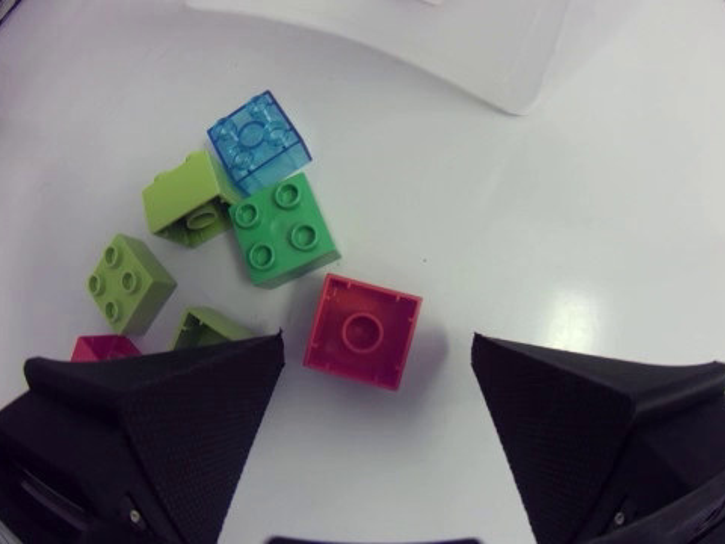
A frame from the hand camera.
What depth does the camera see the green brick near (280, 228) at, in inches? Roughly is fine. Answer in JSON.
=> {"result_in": 5}
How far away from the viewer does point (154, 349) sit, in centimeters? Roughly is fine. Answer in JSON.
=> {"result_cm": 13}
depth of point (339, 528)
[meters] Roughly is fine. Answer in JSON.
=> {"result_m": 0.12}
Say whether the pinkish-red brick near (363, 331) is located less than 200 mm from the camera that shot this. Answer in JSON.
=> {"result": true}
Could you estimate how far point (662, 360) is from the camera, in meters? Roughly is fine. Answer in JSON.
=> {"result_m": 0.12}
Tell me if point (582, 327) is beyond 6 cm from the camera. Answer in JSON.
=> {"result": true}
